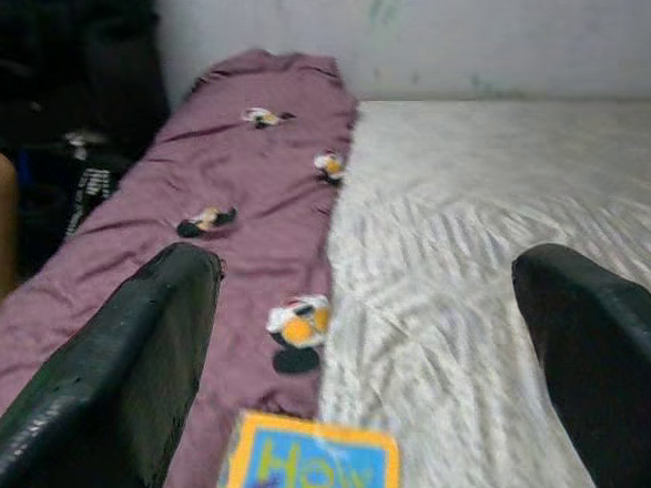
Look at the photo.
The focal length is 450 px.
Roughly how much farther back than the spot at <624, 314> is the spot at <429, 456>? Roughly 0.371 metres
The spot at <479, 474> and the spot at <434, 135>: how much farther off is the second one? Roughly 0.652 metres
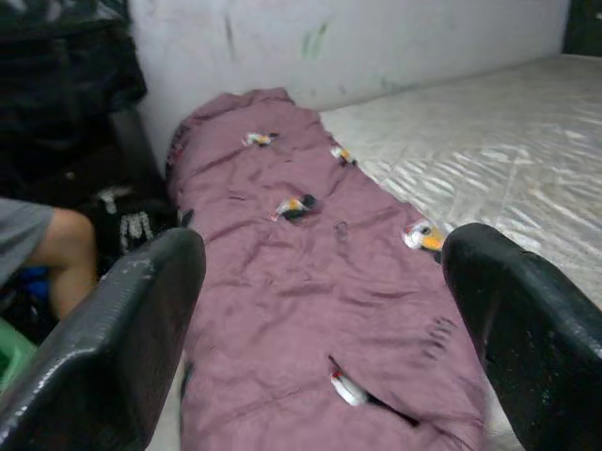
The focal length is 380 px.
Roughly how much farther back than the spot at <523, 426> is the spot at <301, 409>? Roughly 0.348 metres
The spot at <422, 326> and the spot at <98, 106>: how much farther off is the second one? Roughly 0.477 metres
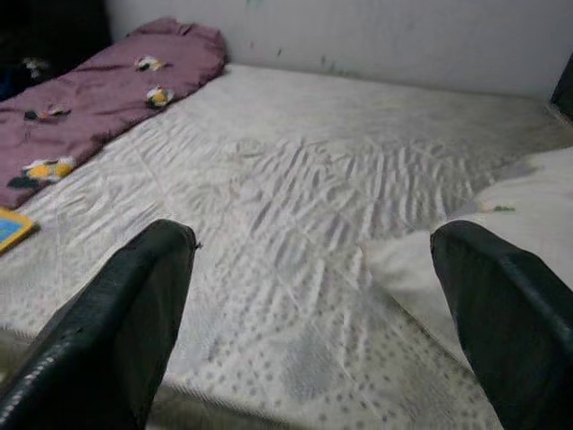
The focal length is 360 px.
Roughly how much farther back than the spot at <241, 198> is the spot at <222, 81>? Roughly 0.564 metres
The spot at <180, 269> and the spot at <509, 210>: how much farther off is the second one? Roughly 0.389 metres
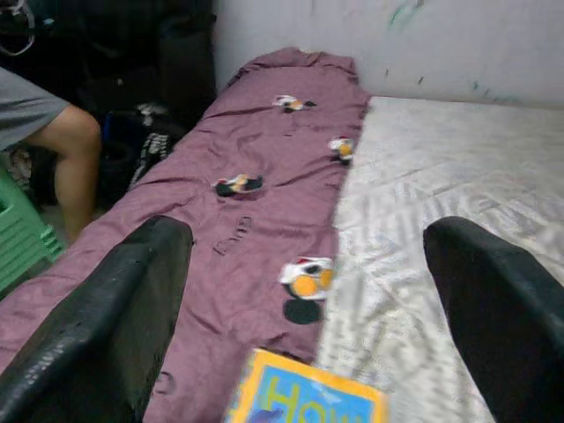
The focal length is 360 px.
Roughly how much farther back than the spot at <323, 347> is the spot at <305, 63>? Roughly 0.744 metres
